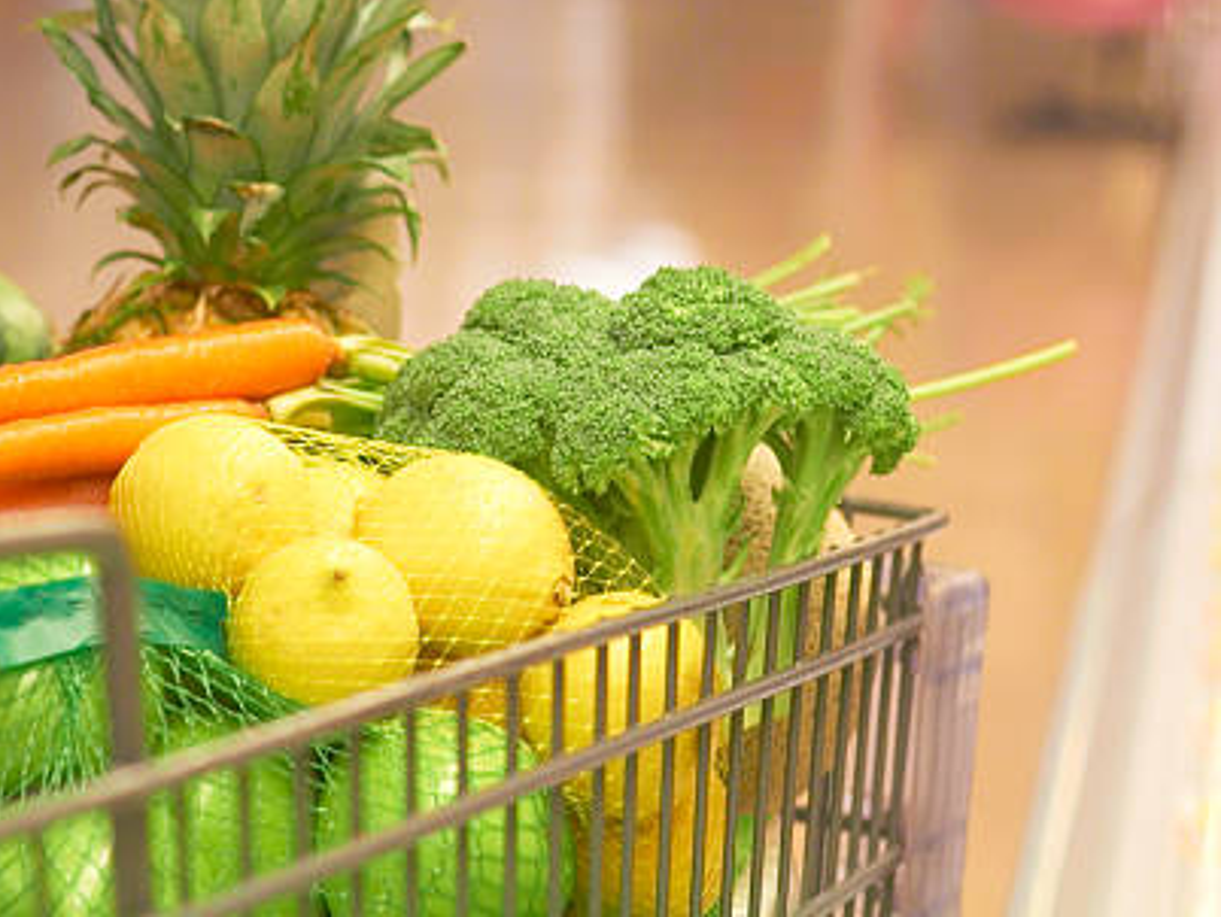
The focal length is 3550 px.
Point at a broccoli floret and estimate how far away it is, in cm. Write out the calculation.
Position in the image: (657, 408)
Endpoints: (396, 378), (912, 444)
Apparent size = √((912 − 396)² + (444 − 378)²) = 520 px
Real size ≈ 14.0 cm
Depth = focal length × real size / apparent size = 3550 × 14.0 / 520 = 95.6 cm
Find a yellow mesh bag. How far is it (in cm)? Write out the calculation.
Position in the image: (356, 551)
Endpoints: (113, 514), (648, 587)
Apparent size = √((648 − 113)² + (587 − 514)²) = 540 px
Real size ≈ 14.1 cm
Depth = focal length × real size / apparent size = 3550 × 14.1 / 540 = 92.7 cm
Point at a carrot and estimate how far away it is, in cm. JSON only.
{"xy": [44, 393], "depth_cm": 102.9}
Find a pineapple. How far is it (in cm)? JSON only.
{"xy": [256, 37], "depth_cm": 114.7}
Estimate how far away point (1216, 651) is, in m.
1.051
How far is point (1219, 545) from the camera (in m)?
1.120
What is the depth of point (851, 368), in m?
0.951
